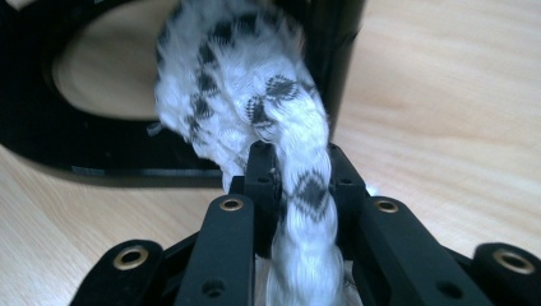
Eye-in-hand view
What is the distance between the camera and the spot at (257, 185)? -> The camera is 7.7 cm from the spot at (257, 185).
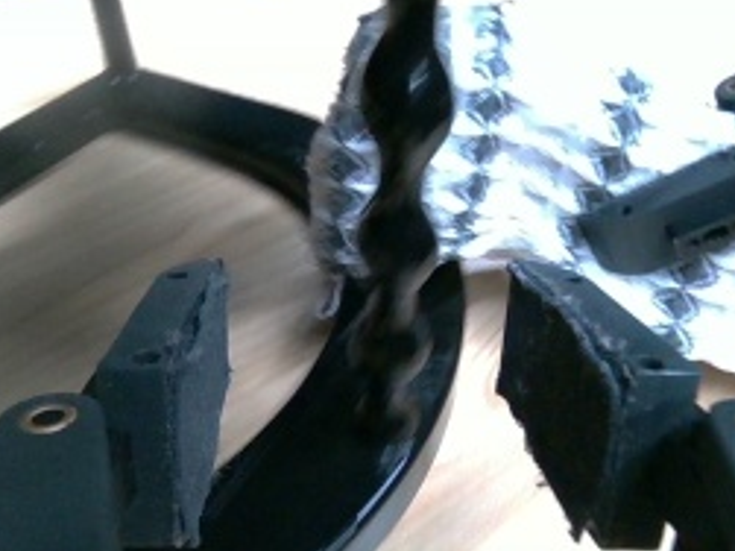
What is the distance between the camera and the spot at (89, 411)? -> The camera is 6.5 cm from the spot at (89, 411).
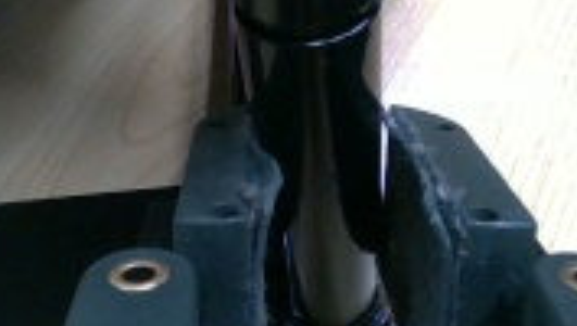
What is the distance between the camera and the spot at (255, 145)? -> The camera is 8.9 cm from the spot at (255, 145).
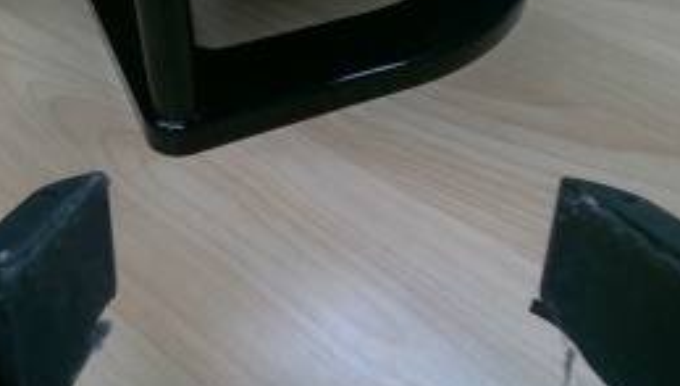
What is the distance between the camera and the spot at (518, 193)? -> The camera is 19.9 cm from the spot at (518, 193).
